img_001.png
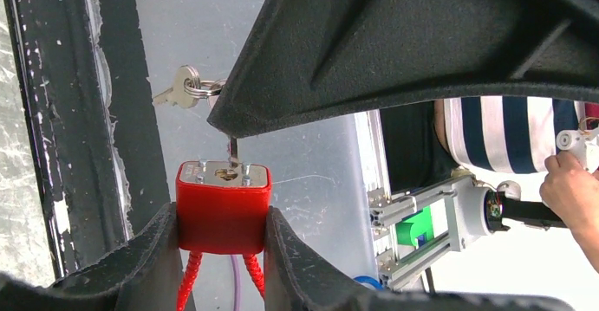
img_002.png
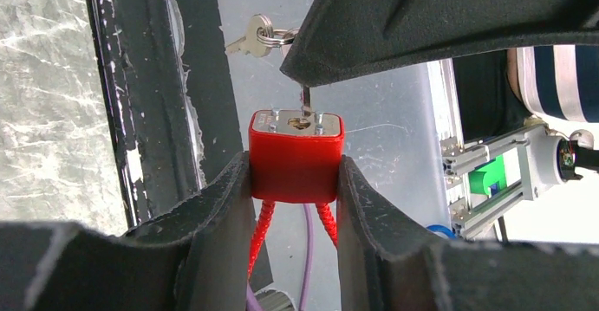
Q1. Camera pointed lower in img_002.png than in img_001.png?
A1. yes

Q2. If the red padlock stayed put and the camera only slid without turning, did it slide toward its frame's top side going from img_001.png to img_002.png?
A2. no

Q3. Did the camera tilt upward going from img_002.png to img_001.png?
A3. yes

